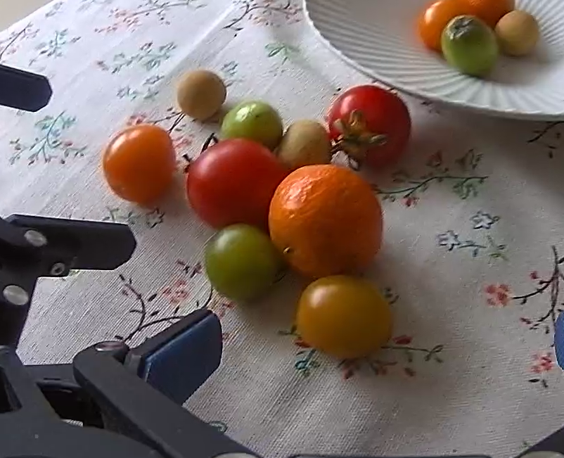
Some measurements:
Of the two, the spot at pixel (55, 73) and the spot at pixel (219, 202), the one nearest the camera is the spot at pixel (219, 202).
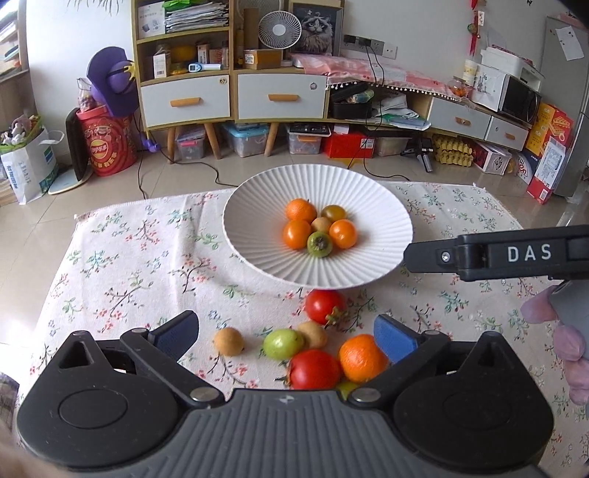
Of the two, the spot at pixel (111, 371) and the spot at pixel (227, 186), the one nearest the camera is the spot at pixel (111, 371).
